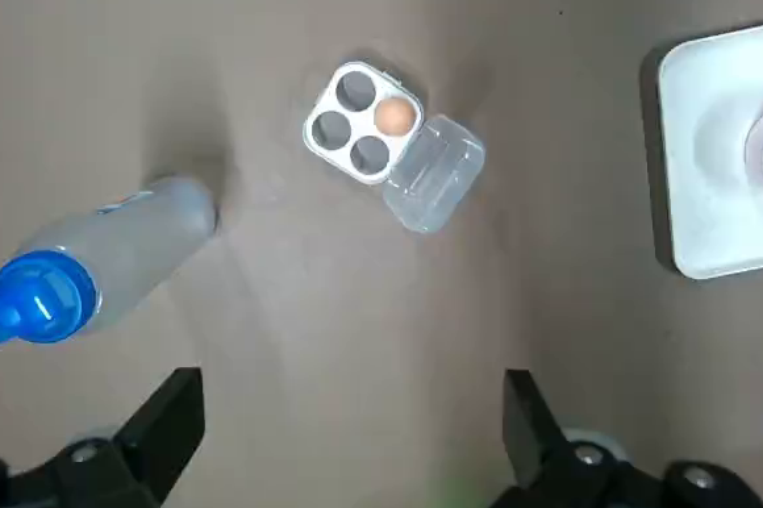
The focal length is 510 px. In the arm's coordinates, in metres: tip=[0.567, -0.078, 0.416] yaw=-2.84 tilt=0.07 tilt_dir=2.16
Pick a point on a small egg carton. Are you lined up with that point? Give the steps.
Small egg carton: pixel (363, 124)
Where the gripper would land: (374, 182)
Gap right in the image ≈ -0.010 m
Gap up in the image ≈ 0.065 m
Image right, in the arm's axes = (cos(yaw), sin(yaw)) = (cos(-2.84), sin(-2.84)) = (-0.955, -0.297)
Image up, in the arm's axes = (-sin(yaw), cos(yaw)) = (0.297, -0.955)
Move = gap right × image right + gap up × image up = -0.010 × (-0.955, -0.297) + 0.065 × (0.297, -0.955) = (0.029, -0.059) m
Target = tip + move = (0.567, -0.078) + (0.029, -0.059) = (0.596, -0.137) m
Length of the move = √(0.029² + (-0.059)²) = 0.066 m
Lined up (within 0.02 m)? 0.066 ≥ 0.02, so no
